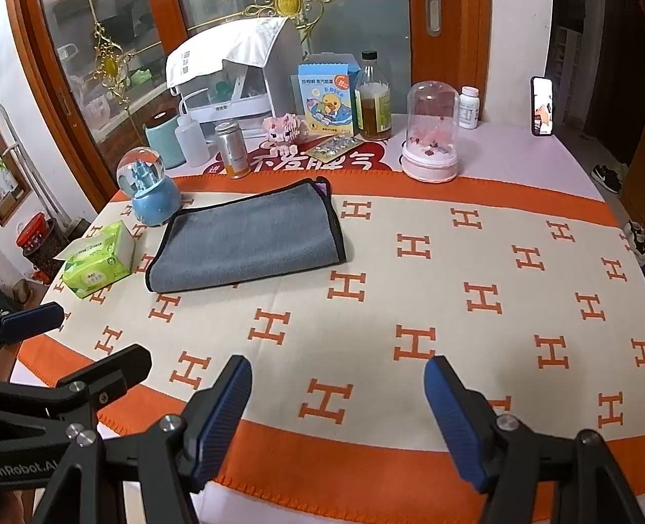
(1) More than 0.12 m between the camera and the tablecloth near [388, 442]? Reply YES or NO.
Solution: YES.
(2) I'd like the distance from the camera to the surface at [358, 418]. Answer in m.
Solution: 0.281 m.
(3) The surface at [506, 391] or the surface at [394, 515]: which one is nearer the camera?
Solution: The surface at [394, 515].
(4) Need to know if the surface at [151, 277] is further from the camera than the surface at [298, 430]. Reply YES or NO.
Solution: YES.
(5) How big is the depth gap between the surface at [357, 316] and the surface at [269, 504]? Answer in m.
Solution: 0.129 m.
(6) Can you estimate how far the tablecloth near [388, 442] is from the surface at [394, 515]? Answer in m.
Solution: 0.076 m.
